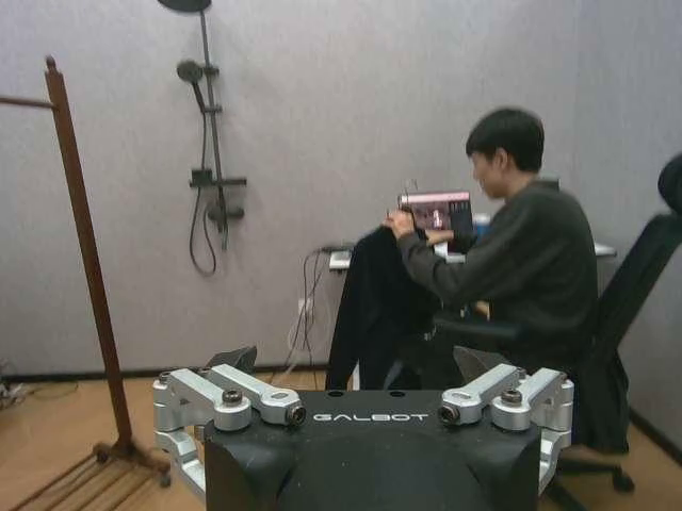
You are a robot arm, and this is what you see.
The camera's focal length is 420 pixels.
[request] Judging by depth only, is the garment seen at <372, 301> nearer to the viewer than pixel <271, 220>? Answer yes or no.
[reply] yes
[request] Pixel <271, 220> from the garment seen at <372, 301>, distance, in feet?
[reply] 3.6 feet
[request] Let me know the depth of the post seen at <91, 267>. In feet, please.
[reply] 4.7 feet
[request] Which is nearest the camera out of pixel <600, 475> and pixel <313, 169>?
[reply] pixel <600, 475>
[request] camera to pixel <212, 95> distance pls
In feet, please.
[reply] 6.7 feet
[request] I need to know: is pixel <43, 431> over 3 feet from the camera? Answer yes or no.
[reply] yes
